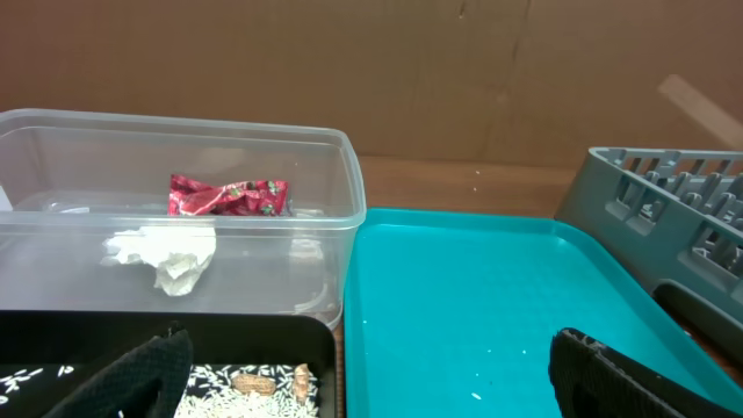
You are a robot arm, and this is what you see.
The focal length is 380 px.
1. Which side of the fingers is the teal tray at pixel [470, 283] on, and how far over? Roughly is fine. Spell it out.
ten centimetres right
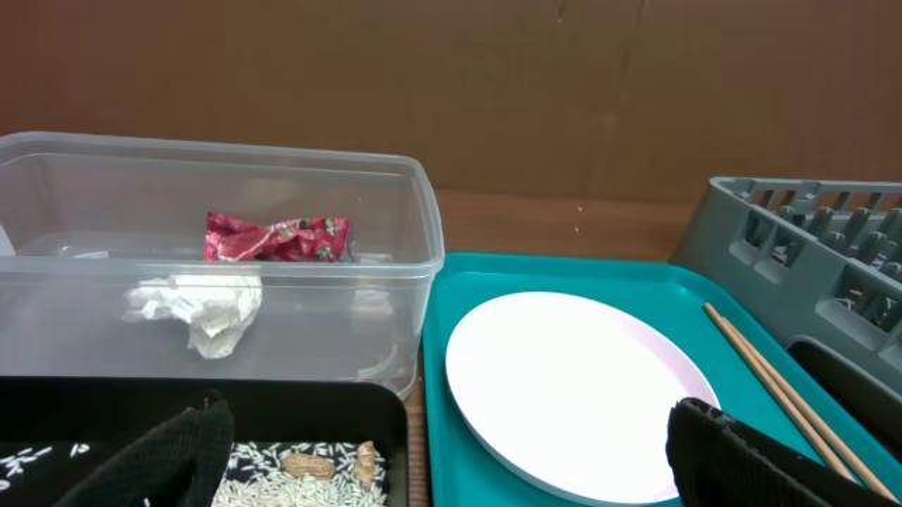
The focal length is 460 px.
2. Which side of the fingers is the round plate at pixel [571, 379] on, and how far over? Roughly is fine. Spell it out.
nine centimetres right
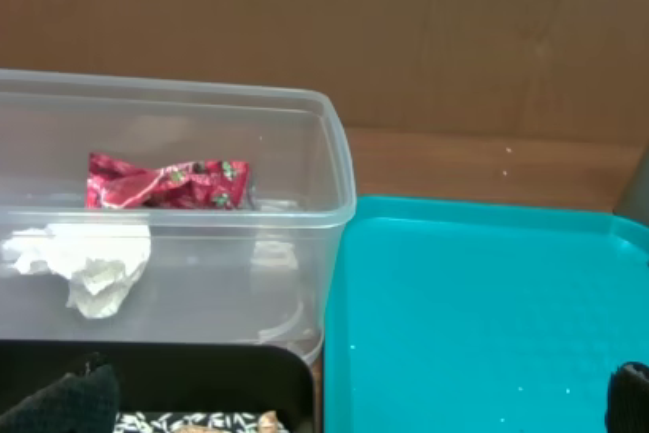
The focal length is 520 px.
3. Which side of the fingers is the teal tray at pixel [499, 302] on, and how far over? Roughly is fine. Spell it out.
ten centimetres right
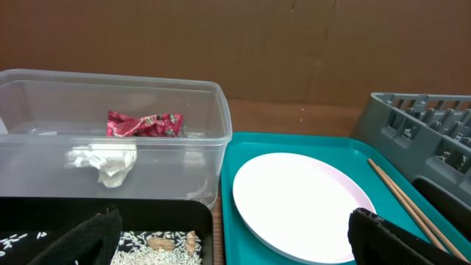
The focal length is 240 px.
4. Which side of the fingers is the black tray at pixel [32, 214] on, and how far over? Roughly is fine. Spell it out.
twenty-one centimetres left
